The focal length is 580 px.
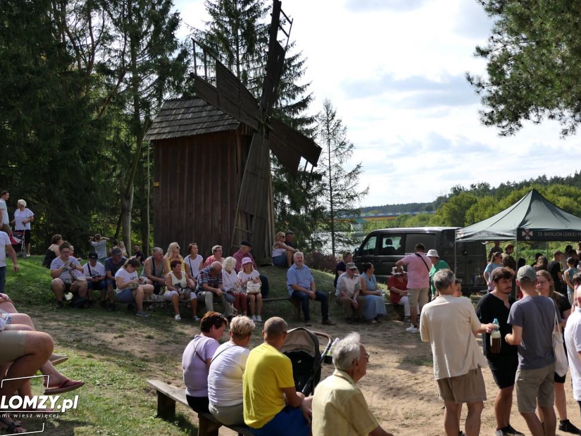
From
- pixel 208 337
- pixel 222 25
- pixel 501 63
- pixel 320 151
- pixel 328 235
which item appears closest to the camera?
pixel 208 337

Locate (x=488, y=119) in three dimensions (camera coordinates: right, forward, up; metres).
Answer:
(5.63, 16.51, 2.79)

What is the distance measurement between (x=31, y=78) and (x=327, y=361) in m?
19.5

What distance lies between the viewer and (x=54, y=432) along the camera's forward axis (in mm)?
4897

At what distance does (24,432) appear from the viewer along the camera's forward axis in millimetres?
4700

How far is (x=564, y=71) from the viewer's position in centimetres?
1292

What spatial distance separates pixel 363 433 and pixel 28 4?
23.9 m

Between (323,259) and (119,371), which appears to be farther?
(323,259)

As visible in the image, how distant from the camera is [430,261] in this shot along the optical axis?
1262 centimetres

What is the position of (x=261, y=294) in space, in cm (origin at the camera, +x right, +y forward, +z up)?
(-66, 1339, -177)

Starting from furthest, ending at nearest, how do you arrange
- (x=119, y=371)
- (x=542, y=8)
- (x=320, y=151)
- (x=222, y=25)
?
(x=222, y=25) > (x=320, y=151) > (x=542, y=8) > (x=119, y=371)

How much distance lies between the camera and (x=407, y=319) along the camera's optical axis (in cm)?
1370

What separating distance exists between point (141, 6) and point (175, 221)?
44.6 ft

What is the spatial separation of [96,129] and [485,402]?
775 inches

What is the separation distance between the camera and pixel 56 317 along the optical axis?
10.5 m

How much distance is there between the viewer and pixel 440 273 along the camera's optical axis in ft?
17.8

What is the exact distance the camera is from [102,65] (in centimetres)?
2607

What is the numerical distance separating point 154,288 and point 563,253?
455 inches

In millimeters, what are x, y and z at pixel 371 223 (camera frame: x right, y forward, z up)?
(6418, 46054, -423)

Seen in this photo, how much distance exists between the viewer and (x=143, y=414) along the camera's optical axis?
618 centimetres

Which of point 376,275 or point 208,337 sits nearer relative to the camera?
point 208,337

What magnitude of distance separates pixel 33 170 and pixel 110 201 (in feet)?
12.3

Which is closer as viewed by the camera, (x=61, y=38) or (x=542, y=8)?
(x=542, y=8)
